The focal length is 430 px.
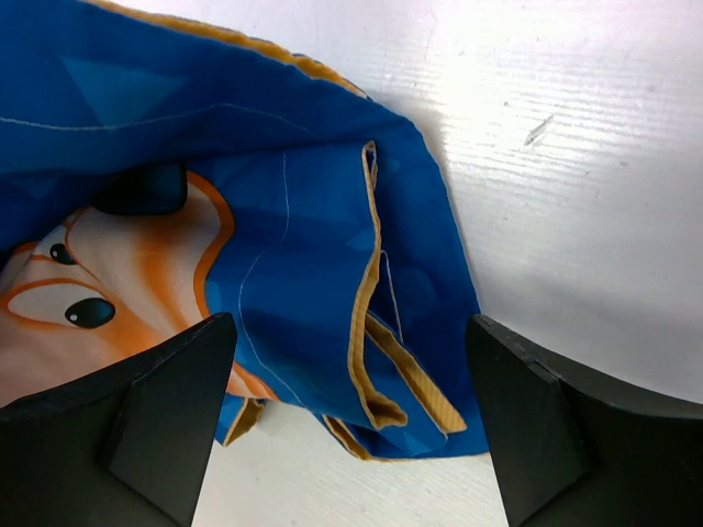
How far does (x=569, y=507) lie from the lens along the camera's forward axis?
77mm

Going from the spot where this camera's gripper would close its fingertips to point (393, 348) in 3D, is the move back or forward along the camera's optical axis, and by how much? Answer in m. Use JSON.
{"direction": "forward", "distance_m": 0.025}

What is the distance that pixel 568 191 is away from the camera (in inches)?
6.46

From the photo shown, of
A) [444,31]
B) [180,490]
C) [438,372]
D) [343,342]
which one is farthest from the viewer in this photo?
[438,372]

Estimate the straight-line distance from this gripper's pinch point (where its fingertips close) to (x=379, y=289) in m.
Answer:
0.058

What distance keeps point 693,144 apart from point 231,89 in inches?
6.12

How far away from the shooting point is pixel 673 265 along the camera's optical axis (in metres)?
0.151

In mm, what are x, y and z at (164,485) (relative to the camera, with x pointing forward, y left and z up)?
(95, 40, -49)

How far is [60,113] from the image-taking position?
0.124 meters

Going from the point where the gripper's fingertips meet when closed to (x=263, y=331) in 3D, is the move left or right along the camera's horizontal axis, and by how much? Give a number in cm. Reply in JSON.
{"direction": "left", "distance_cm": 3.2}

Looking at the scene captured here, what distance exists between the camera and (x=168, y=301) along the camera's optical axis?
7.51 inches

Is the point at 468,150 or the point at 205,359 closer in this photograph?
the point at 205,359

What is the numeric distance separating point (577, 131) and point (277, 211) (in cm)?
12.8

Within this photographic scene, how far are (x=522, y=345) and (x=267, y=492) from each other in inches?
9.23

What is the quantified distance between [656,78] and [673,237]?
55 mm

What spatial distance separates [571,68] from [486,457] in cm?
16.8

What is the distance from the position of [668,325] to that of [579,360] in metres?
0.033

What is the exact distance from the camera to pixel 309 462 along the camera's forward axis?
25.6 centimetres

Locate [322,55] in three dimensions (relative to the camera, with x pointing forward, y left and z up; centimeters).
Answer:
(20.6, 1.2, 9.9)

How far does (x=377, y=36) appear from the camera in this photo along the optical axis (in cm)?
19.1

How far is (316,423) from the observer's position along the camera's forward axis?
0.247 meters

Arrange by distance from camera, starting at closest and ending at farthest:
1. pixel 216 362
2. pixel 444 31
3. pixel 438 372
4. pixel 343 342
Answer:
pixel 216 362 → pixel 343 342 → pixel 444 31 → pixel 438 372

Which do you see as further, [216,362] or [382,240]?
[382,240]

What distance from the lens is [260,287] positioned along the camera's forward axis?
167 millimetres

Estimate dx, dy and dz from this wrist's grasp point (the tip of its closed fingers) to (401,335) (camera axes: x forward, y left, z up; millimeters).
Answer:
(54, -25, -14)

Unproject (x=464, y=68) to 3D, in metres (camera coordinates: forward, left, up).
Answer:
(0.176, -0.048, 0.079)

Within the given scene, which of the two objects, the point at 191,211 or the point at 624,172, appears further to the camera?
the point at 191,211
